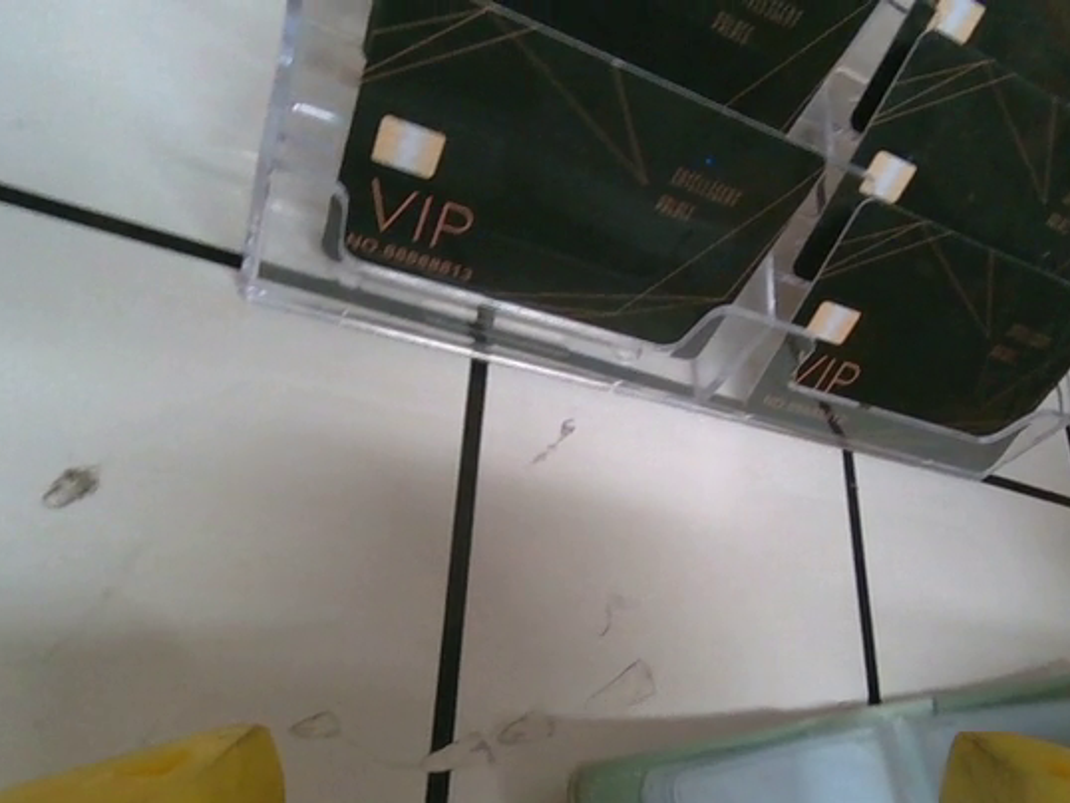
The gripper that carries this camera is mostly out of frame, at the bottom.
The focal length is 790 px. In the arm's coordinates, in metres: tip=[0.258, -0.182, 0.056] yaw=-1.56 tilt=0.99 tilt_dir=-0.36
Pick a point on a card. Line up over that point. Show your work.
Card: pixel (969, 148)
Where the gripper would land: (474, 788)
Error right in the image ~ 0.081 m
Error up in the image ~ 0.128 m
Image right, in the arm's axes = (cos(yaw), sin(yaw)) = (cos(-1.56), sin(-1.56)) = (0.011, -1.000)
Image up, in the arm's axes = (-sin(yaw), cos(yaw)) = (1.000, 0.011)
Move = error right * image right + error up * image up = 0.081 * (0.011, -1.000) + 0.128 * (1.000, 0.011) = (0.129, -0.080) m
Target = tip + move = (0.258, -0.182) + (0.129, -0.080) = (0.387, -0.262) m
Length of the move = sqrt(0.129**2 + (-0.080)**2) = 0.152 m
Already lined up (within 0.02 m)? 0.152 >= 0.02, so no
